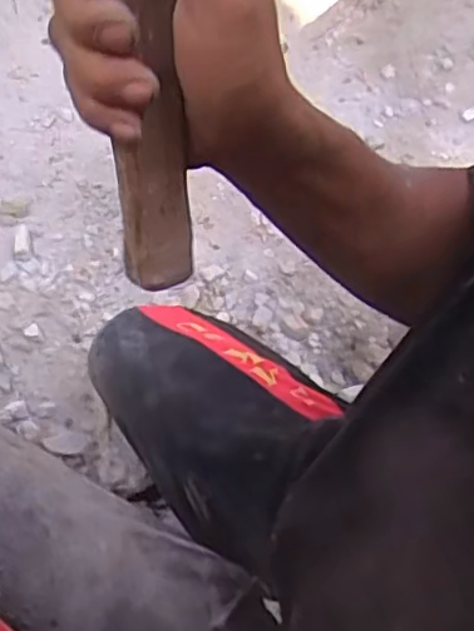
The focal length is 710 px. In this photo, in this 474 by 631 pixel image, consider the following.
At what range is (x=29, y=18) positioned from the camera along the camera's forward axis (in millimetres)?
1243

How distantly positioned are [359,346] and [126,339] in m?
0.343

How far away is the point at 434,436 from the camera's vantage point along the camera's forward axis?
0.289 m

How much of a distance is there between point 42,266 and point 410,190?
67.3cm

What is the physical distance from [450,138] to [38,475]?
104.5 centimetres

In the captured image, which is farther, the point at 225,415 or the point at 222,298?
the point at 222,298

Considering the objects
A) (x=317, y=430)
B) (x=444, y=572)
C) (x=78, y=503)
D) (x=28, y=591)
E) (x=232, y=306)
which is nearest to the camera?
(x=444, y=572)

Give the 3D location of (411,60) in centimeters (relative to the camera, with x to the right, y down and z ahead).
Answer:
(32.2, -47.2, 130.5)

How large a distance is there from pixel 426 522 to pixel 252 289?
0.734m

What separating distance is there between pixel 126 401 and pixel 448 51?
3.334 feet

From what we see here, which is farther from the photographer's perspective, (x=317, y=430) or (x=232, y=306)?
(x=232, y=306)

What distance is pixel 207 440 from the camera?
607 millimetres

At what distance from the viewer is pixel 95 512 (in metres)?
0.418

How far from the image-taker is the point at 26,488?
1.295ft

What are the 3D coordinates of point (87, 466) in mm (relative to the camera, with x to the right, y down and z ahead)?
(-174, 173, 825)

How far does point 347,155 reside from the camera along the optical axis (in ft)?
1.146

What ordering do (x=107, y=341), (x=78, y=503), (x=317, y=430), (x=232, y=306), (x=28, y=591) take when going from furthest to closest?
(x=232, y=306), (x=107, y=341), (x=317, y=430), (x=78, y=503), (x=28, y=591)

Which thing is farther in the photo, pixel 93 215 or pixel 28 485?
pixel 93 215

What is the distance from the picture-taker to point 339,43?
1.273m

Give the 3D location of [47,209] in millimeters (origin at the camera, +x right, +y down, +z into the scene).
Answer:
(-277, -154, 1004)

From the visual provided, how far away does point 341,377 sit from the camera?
954 millimetres

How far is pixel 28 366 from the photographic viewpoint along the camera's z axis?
35.18 inches

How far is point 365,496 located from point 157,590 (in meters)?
0.140
